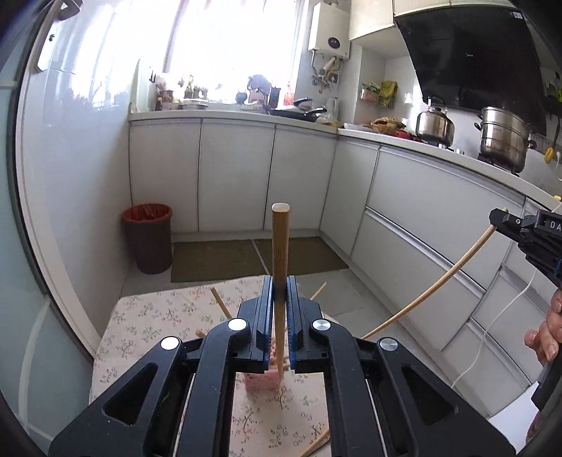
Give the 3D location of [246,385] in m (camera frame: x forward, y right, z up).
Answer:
(0.321, -0.064, -0.288)

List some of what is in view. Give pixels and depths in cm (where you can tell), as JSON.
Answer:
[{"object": "wooden chopstick", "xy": [280, 253]}, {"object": "floral tablecloth", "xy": [141, 323], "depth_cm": 41.5}, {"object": "red liner", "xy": [147, 213], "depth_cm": 98.1}, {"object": "pink perforated holder", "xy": [262, 380], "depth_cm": 31.6}]

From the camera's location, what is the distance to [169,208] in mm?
969

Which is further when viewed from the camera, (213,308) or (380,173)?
(380,173)

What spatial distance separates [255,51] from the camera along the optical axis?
1.335 meters

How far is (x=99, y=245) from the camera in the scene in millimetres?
610

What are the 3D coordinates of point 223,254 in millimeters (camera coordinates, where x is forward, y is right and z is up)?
(1205, -331, -142)

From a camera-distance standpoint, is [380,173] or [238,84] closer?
[380,173]

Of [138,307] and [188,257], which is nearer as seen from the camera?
[138,307]

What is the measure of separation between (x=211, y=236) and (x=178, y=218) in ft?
0.771

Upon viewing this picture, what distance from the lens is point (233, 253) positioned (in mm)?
1228

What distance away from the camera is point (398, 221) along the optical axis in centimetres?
84.5

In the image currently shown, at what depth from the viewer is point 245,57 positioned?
1.340 m

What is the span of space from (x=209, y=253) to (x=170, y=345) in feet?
3.924

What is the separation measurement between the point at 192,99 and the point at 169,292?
1369mm

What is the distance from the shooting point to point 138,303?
0.465 metres

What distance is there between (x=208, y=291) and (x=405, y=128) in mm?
1541

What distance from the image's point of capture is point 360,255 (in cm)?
109.6
